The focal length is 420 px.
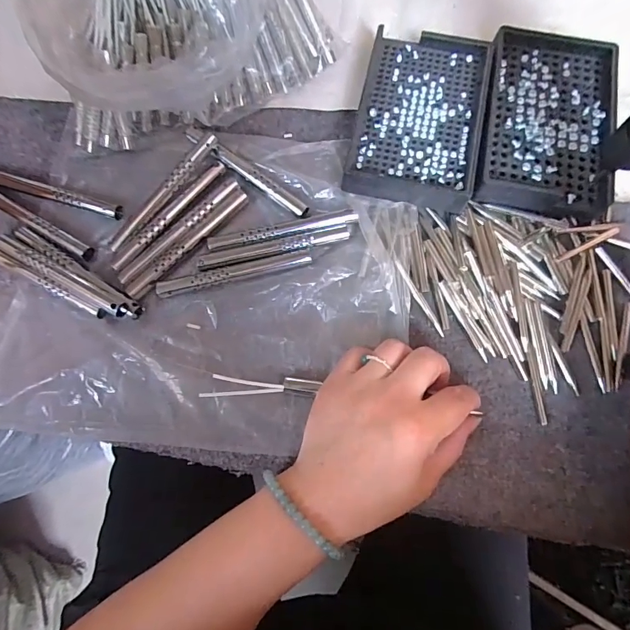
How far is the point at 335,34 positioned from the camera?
0.34 metres

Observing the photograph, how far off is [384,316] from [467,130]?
150 mm

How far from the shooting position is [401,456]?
0.721 ft

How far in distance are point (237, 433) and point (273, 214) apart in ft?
0.52

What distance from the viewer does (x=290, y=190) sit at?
0.31 m

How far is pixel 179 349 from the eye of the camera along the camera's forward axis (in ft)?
0.95

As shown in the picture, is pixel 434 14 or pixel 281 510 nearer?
pixel 281 510

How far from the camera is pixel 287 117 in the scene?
13.15 inches

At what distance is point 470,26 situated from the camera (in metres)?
0.35

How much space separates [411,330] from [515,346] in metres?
0.07

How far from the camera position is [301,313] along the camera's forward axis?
0.966ft

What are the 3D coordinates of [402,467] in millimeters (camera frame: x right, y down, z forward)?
(46, 81, 221)

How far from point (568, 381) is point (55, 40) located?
39.7 cm

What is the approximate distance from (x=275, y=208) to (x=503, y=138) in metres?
0.17

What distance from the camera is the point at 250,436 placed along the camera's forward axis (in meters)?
0.28

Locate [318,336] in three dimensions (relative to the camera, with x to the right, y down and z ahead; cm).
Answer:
(0.2, 1.5, 29.2)

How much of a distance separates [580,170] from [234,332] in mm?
272

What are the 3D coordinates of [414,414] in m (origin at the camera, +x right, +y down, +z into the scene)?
(0.053, 0.053, 0.222)

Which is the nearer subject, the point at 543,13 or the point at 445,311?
the point at 445,311

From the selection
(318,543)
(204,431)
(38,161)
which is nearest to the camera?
(318,543)

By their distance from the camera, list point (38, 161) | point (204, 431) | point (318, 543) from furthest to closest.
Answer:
point (38, 161) → point (204, 431) → point (318, 543)

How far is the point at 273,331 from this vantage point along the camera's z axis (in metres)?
0.29

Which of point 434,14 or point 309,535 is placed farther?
point 434,14
